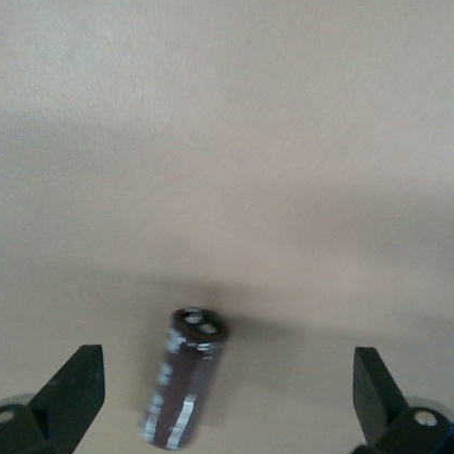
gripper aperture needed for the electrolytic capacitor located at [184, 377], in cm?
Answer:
2.6
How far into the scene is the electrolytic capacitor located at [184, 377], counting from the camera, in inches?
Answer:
7.7
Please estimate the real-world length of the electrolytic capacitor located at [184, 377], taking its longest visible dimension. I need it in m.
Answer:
0.068
